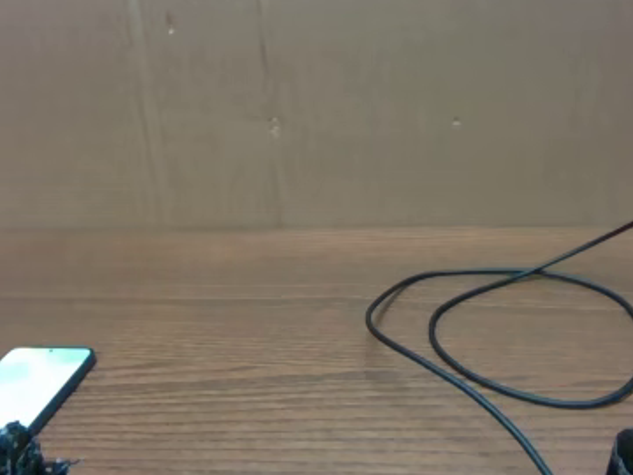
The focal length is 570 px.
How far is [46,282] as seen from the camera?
0.590m

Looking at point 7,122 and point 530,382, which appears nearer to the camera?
point 530,382

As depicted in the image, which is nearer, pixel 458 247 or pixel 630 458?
pixel 630 458

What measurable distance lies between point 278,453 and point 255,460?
14 millimetres

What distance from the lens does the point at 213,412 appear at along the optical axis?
382 mm

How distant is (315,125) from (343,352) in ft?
0.892

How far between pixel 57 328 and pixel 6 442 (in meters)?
0.463

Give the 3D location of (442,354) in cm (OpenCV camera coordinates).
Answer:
(9.2, 8.5, 41.1)

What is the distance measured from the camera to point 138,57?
0.616m

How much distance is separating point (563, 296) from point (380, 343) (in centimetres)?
16.3

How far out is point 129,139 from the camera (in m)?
0.656

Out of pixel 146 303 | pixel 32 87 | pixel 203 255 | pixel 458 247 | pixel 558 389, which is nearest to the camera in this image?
pixel 558 389

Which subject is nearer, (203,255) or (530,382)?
(530,382)

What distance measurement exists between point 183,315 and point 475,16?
0.386 meters

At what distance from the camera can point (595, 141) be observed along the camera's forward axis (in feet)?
1.830

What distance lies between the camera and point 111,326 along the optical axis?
49.9 cm

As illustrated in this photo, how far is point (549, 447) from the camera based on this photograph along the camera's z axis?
32.5 centimetres

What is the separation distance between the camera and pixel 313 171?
62.8 cm

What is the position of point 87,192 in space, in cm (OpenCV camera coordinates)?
(-27.5, -5.3, 69.3)

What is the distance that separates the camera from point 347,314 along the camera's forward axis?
47.9 cm

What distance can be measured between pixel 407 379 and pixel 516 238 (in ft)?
0.825

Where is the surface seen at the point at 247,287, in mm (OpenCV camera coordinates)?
(-65, 47, 539)

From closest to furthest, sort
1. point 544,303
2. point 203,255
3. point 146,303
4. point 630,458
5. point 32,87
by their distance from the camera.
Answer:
point 630,458 → point 544,303 → point 146,303 → point 203,255 → point 32,87
